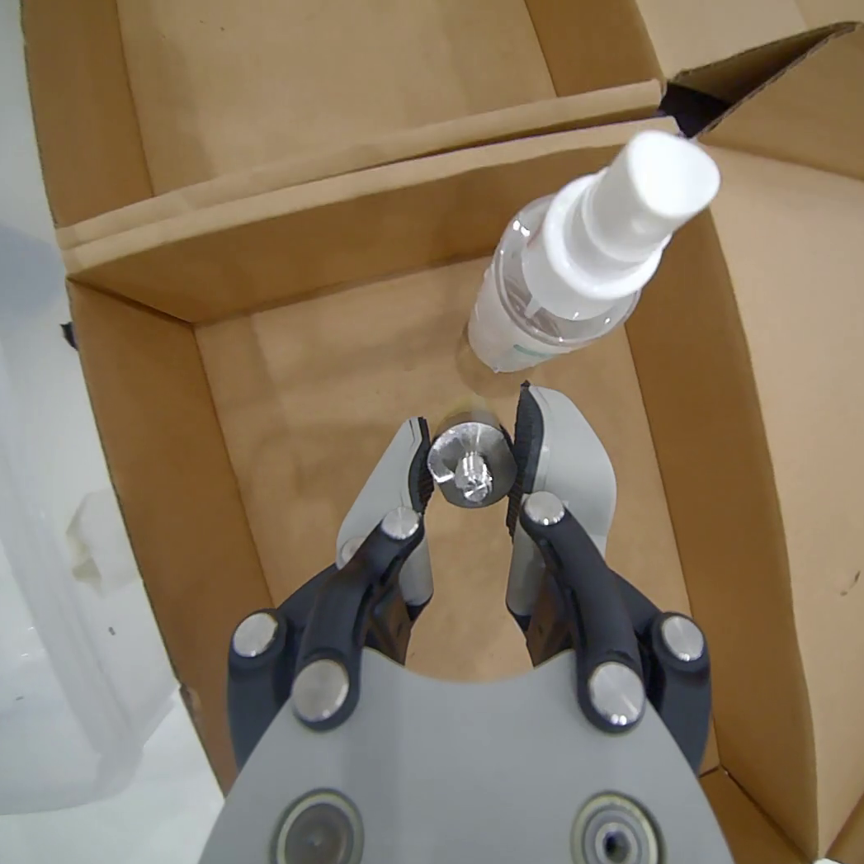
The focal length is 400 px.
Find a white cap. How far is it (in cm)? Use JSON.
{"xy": [608, 228], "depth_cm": 6.7}
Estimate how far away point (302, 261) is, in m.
0.153
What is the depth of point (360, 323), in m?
0.186
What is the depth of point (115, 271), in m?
0.121
